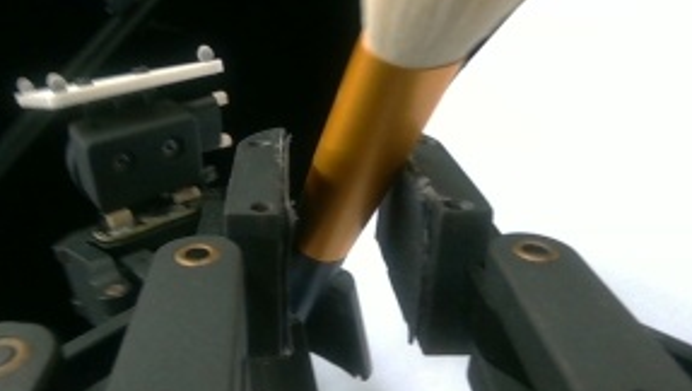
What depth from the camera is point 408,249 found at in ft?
0.294

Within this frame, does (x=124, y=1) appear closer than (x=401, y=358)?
No

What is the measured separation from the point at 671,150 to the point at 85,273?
262mm

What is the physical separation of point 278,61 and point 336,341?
2.224 ft

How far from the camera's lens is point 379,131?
3.46 inches

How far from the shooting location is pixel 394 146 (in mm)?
92

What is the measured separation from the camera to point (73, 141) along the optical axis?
0.582 ft

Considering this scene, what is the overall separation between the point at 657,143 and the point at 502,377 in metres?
0.246

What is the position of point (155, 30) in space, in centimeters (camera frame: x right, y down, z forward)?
(-25.4, -22.0, 67.4)

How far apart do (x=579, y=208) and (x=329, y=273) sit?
0.197 m

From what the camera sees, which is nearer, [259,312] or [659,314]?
[259,312]

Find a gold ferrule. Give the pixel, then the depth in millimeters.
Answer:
[367, 155], 92 millimeters

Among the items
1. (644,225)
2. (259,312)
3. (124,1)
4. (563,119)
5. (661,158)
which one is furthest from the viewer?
(124,1)

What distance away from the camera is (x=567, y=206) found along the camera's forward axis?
28.7 cm

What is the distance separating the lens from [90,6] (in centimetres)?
65.4

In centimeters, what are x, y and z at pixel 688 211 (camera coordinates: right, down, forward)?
(14.2, 0.6, 23.1)

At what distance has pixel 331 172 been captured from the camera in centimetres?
9.7

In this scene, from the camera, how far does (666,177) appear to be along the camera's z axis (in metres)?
0.252
